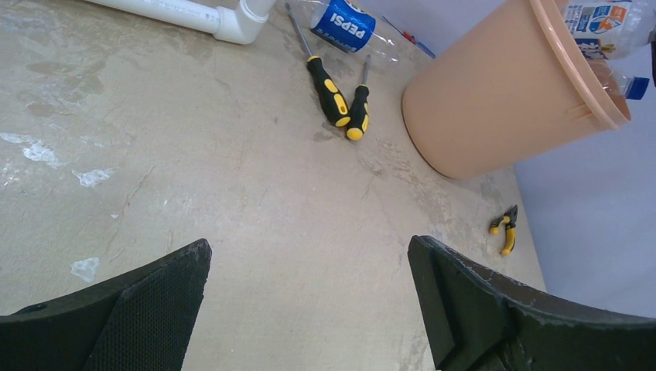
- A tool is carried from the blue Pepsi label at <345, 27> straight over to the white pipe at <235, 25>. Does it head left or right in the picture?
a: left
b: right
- a: left
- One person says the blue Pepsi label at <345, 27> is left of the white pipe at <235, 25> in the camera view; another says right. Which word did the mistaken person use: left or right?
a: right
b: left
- b: left
